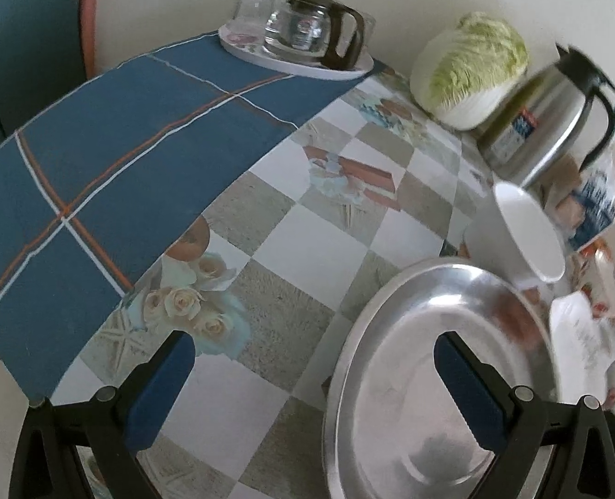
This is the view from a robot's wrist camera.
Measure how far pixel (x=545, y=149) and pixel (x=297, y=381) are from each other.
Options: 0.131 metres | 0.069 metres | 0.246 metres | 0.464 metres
0.464 metres

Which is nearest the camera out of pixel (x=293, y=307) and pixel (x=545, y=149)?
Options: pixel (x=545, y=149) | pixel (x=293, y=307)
pixel (x=293, y=307)

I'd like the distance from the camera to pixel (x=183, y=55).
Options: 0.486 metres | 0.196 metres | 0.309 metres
0.309 metres

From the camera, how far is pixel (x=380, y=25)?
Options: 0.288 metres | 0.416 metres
0.416 metres

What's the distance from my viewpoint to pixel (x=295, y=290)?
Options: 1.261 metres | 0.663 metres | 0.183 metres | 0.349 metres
0.183 metres

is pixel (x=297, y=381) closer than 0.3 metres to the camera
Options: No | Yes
Yes

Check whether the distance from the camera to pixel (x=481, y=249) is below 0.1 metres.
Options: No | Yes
No

